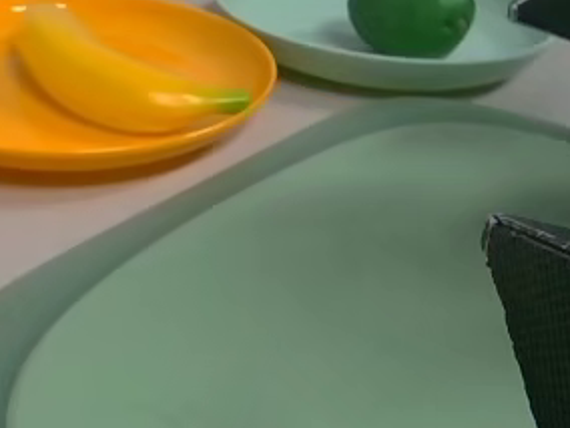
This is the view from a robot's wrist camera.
Q1. Taking the point at 296,296 as the reference, how far behind it is the point at 239,169 in depth in cm?
A1. Depth difference is 7.5 centimeters.

Q2. Find the distance between the point at 532,91 and the camera. In cm, please.
A2. 43.8 centimeters from the camera.

Q3. How far away from the viewer does the point at 249,125 sit in cm?
A3. It's roughly 37.0 centimeters from the lens.

Q4. the point at 225,3 or the point at 304,185 nearer to camera
A4. The point at 304,185 sits closer.

Q5. I'd like the distance from the camera to the point at 370,105. In cm, please.
A5. 40.1 centimeters, roughly.

Q6. Please determine how far apart the point at 370,105 and the point at 225,3 are. In cm, please.
A6. approx 12.8 centimeters

